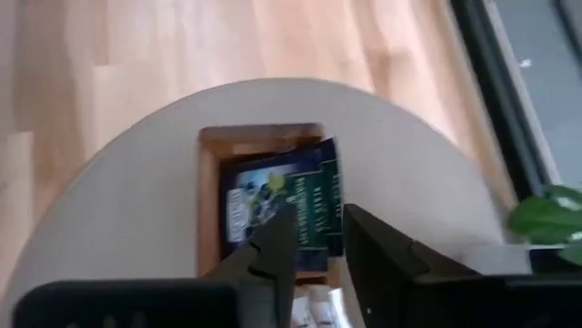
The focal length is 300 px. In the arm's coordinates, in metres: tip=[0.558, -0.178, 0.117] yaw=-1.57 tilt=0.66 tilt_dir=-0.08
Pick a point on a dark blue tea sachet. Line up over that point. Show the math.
Dark blue tea sachet: at (272, 197)
Going straight down, the gripper lands at: (308, 228)
Error right in the picture ≈ -0.020 m
Error up in the picture ≈ 0.018 m
Picture right, in the arm's axes = (cos(yaw), sin(yaw)) = (cos(-1.57), sin(-1.57)) = (0.001, -1.000)
Picture up, in the arm's axes = (-sin(yaw), cos(yaw)) = (1.000, 0.001)
Move = error right × picture right + error up × picture up = -0.020 × (0.001, -1.000) + 0.018 × (1.000, 0.001) = (0.018, 0.020) m
New position = tip + move = (0.558, -0.178) + (0.018, 0.020) = (0.576, -0.158) m
Length of the move = √(0.018² + 0.020²) = 0.027 m
Lined up before the move (within 0.02 m)? 0.027 ≥ 0.02, so no
